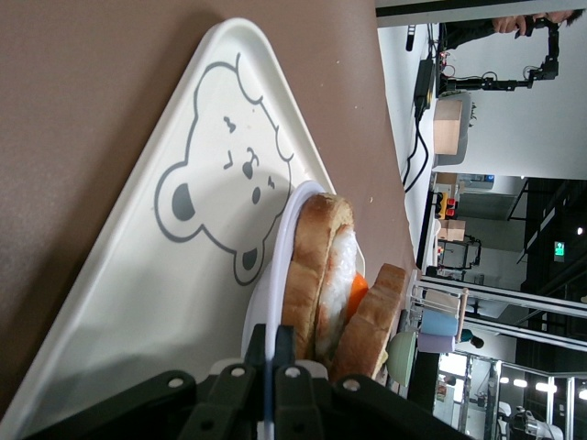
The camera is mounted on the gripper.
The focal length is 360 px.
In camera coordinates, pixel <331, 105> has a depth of 32.1 cm.
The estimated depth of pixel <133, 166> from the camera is 13.5 cm.
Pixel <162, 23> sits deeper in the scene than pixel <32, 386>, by 3.4 cm.
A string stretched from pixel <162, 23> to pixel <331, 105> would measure 20.3 cm.
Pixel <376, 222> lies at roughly 56.7 cm from the camera.
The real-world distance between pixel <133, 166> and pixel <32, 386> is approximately 7.8 cm.
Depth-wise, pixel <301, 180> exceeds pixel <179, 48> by 12.4 cm.
